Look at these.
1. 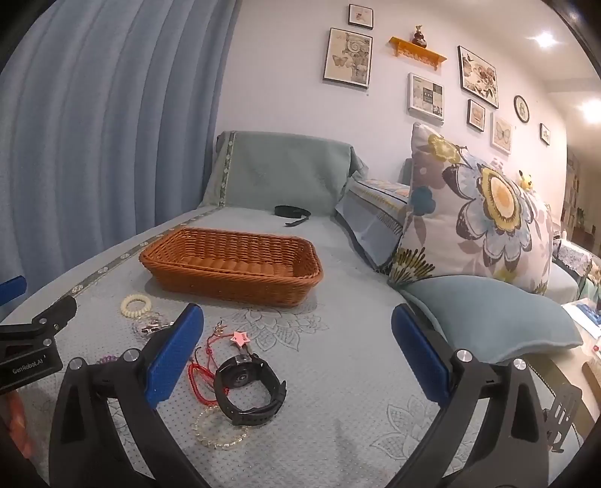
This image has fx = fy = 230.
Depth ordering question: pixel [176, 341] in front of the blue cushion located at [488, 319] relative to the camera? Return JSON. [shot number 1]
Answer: {"answer": true}
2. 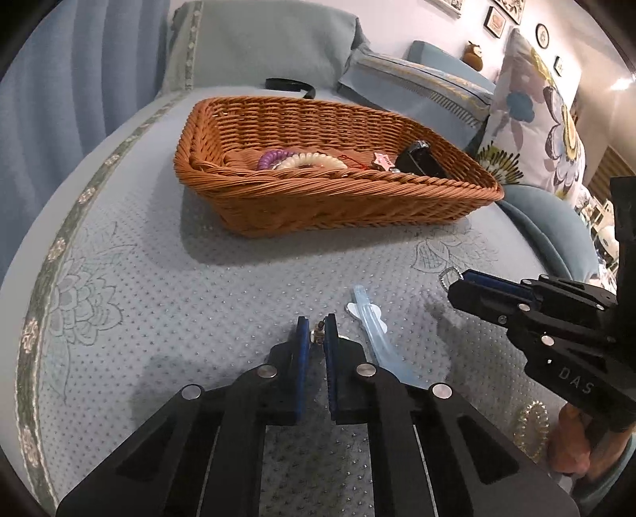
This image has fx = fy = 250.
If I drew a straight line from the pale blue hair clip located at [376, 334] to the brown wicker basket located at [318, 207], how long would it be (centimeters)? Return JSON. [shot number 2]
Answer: {"answer_cm": 8.0}
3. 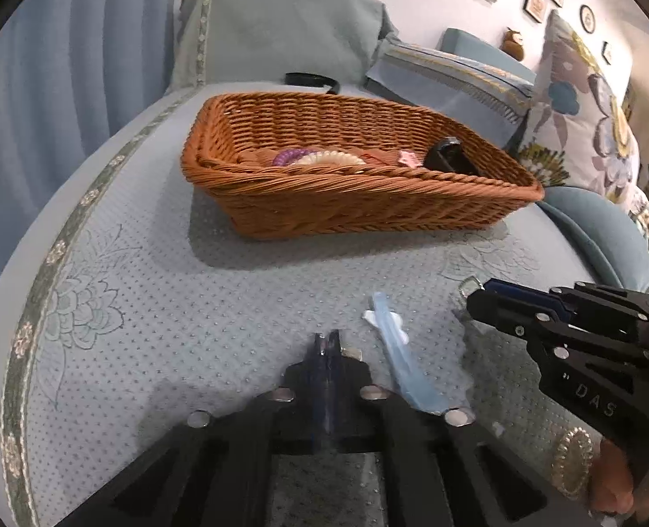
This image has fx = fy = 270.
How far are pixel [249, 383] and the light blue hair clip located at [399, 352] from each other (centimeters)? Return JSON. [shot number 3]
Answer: {"answer_cm": 7.4}
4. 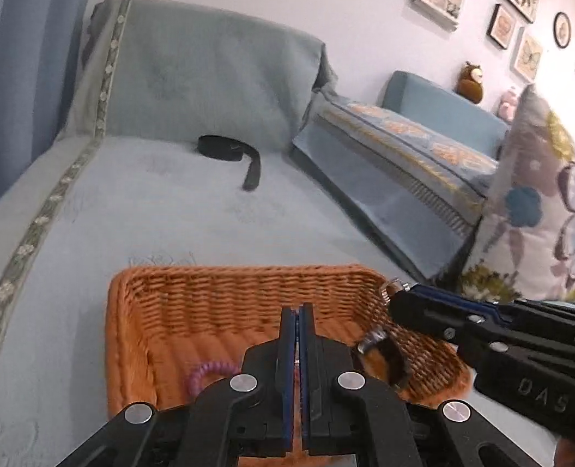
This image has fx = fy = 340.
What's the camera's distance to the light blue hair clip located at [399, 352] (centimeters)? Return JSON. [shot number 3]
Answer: {"answer_cm": 12.8}
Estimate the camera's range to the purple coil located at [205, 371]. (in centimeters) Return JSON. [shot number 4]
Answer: {"answer_cm": 24.2}
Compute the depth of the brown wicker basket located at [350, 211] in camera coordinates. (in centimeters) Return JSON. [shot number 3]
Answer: {"answer_cm": 15.8}
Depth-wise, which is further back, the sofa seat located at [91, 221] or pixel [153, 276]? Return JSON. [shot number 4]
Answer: {"answer": "sofa seat located at [91, 221]"}
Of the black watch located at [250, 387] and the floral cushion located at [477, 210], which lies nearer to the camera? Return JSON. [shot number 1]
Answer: {"answer": "black watch"}
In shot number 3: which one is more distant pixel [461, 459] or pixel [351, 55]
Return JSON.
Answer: {"answer": "pixel [351, 55]"}
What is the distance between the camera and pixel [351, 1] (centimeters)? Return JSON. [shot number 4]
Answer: {"answer_cm": 108.6}
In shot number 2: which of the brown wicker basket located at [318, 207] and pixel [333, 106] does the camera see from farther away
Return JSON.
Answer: {"answer": "pixel [333, 106]"}
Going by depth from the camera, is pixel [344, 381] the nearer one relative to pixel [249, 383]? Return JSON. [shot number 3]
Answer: {"answer": true}
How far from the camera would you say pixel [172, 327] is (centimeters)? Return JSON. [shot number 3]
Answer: {"answer_cm": 12.3}
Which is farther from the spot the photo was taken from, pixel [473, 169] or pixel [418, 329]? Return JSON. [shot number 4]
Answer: {"answer": "pixel [473, 169]"}
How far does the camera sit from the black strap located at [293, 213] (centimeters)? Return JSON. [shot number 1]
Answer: {"answer_cm": 112.3}
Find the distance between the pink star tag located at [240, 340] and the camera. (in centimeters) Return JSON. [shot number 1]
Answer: {"answer_cm": 25.1}
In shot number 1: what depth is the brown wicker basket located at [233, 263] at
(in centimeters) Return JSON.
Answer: {"answer_cm": 44.5}
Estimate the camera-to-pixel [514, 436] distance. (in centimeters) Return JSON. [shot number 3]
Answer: {"answer_cm": 9.6}
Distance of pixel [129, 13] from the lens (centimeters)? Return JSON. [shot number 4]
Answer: {"answer_cm": 77.8}
